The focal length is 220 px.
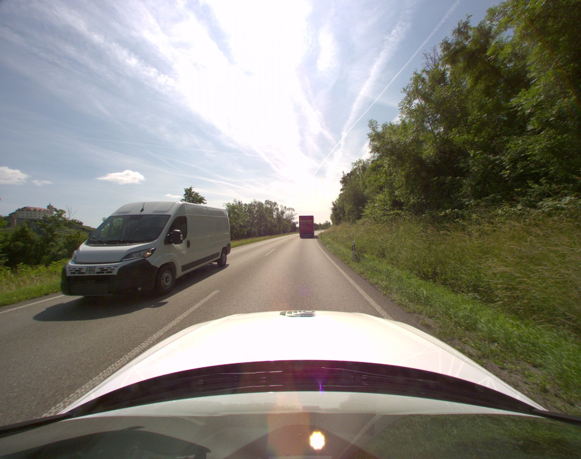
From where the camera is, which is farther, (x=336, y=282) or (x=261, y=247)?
(x=261, y=247)

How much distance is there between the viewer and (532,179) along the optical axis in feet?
22.5

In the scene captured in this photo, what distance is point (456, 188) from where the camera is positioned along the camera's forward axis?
10.1m

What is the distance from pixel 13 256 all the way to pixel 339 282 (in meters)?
25.9

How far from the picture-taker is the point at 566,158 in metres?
5.77

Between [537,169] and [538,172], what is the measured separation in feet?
1.38

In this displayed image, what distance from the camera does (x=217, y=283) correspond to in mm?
6355

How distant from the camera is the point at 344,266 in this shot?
9.08 m

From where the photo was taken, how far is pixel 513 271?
4.21m

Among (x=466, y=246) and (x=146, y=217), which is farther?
(x=146, y=217)

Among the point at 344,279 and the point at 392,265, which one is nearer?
the point at 344,279

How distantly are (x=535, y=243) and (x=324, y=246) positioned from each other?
15425 mm

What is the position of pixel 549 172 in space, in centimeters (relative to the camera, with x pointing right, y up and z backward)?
(701, 152, -598)

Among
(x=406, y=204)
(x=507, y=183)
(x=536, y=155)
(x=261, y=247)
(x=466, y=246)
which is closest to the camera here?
(x=466, y=246)

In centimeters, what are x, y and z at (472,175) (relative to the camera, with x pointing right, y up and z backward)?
(698, 204, -851)

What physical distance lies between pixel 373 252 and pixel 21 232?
1071 inches

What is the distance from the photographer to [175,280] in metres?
6.03

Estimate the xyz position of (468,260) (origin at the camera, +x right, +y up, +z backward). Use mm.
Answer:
(4192, -767, -5251)

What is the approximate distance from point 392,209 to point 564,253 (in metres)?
12.1

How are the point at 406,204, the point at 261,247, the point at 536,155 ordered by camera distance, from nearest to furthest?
the point at 536,155 → the point at 406,204 → the point at 261,247

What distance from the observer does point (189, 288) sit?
5.89m

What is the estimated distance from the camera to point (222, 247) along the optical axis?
9.14 metres

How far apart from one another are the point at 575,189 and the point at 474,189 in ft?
9.15
